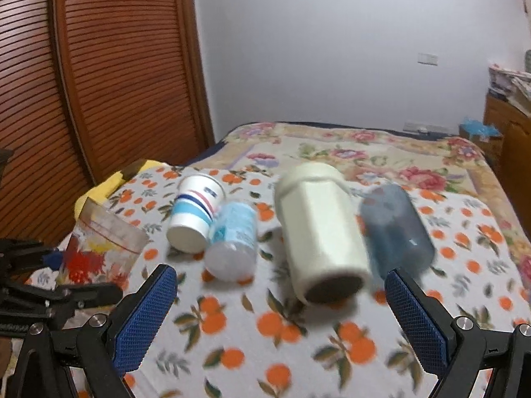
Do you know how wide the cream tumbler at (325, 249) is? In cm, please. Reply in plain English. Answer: For the cream tumbler at (325, 249), the width is 7.0 cm.
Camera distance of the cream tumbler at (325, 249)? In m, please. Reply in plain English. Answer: The cream tumbler at (325, 249) is at a depth of 0.201 m.
